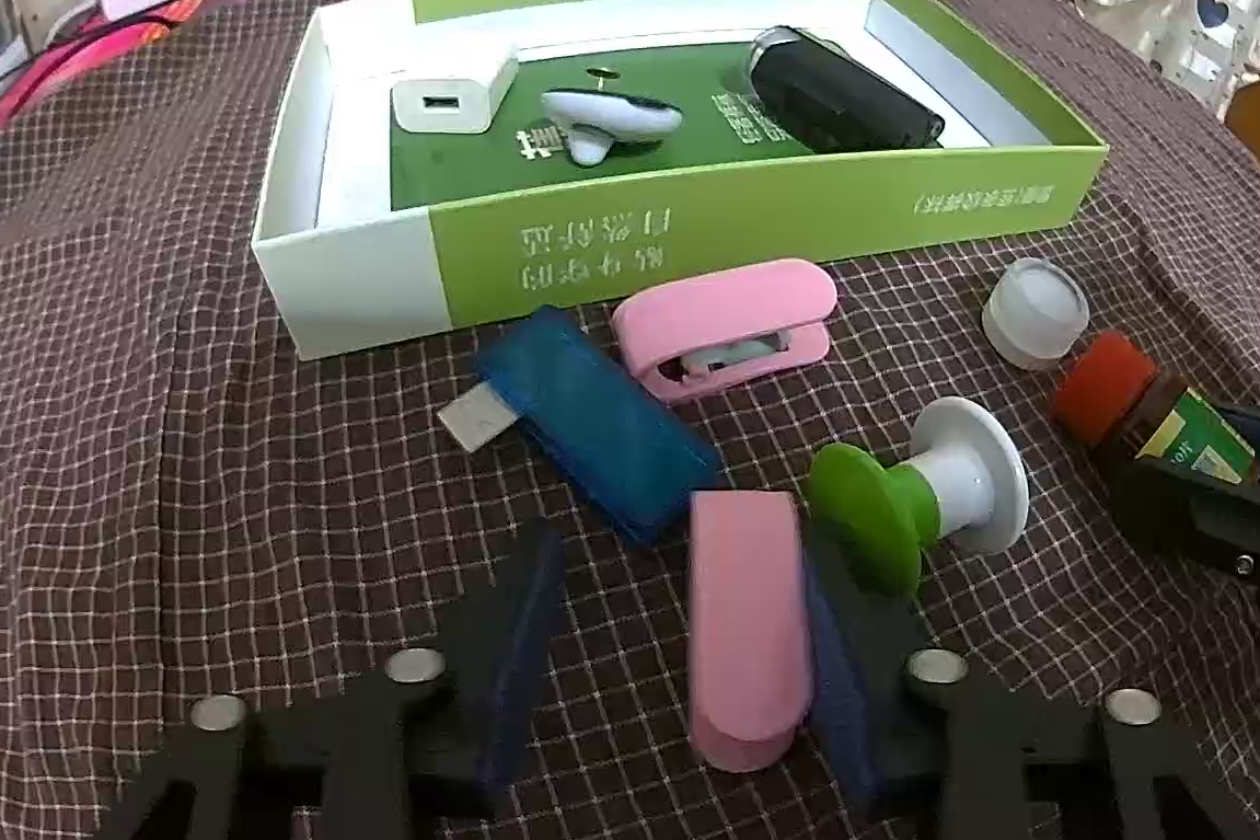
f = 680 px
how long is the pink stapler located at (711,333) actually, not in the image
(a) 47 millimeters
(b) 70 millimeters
a
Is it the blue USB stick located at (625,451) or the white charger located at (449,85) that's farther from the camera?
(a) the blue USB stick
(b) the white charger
b
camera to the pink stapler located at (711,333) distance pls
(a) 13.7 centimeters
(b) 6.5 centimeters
a
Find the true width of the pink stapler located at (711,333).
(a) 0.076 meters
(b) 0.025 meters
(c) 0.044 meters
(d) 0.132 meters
b
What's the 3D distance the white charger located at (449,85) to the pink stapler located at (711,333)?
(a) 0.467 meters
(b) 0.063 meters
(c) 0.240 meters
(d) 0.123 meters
d
